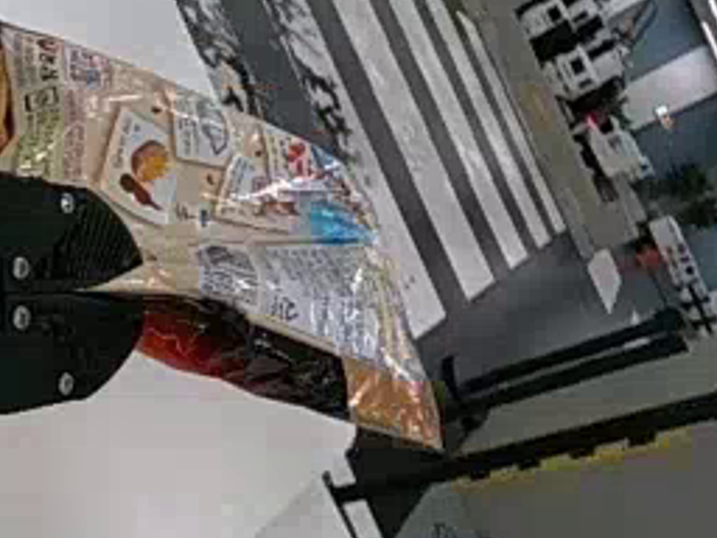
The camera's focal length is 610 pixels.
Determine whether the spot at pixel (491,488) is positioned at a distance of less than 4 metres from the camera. Yep.
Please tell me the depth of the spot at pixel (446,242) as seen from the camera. 3.15 metres.
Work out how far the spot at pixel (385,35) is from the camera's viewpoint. 3.57 metres.
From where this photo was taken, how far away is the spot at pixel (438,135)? 3.70 metres.
